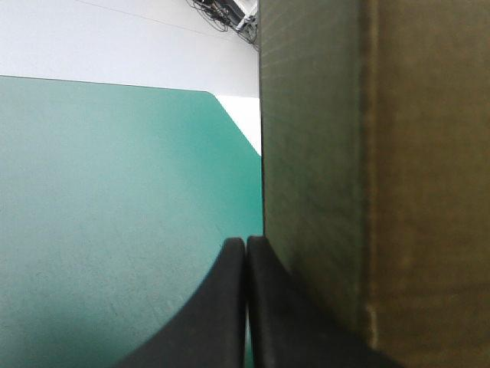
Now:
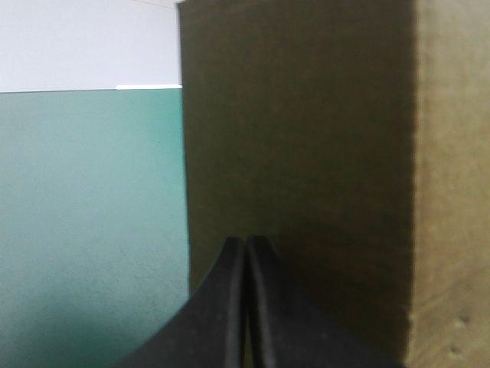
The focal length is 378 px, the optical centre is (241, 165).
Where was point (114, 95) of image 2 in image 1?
[119, 91]
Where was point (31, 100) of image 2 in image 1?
[40, 87]
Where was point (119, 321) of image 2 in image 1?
[110, 295]
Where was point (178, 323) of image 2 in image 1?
on the gripper
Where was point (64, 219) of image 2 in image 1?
[63, 196]
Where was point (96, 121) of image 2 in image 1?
[100, 112]
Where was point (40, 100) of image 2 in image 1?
[48, 88]
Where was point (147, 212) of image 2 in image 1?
[144, 199]
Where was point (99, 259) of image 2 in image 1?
[94, 236]
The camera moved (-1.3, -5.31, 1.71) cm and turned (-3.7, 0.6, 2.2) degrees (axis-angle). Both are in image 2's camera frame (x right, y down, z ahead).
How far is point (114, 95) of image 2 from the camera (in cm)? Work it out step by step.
In image 1: (119, 91)
Lens distortion: small
Corrected for the turn = (119, 91) rotated by (3.7, -0.6, -2.2) degrees = (110, 70)
Parallax in y = 70 − 95 = -25 px
Pixels from centre = 70 − 165 = -95 px
Depth = (focal length × move down − pixels from centre × move ahead) / parallax = (378 × (-5.31) − (-95) × 1.71) / (-25) = (-2007.18 − (-162.45)) / (-25) = -1844.73 / (-25) = 73.8 cm
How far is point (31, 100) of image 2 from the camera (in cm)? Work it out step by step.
In image 1: (40, 87)
Lens distortion: small
Corrected for the turn = (40, 87) rotated by (3.7, -0.6, -2.2) degrees = (28, 69)
Parallax in y = 69 − 100 = -31 px
Pixels from centre = 69 − 165 = -96 px
Depth = (focal length × move down − pixels from centre × move ahead) / parallax = (378 × (-5.31) − (-96) × 1.71) / (-31) = (-2007.18 − (-164.16)) / (-31) = -1843.02 / (-31) = 59.5 cm
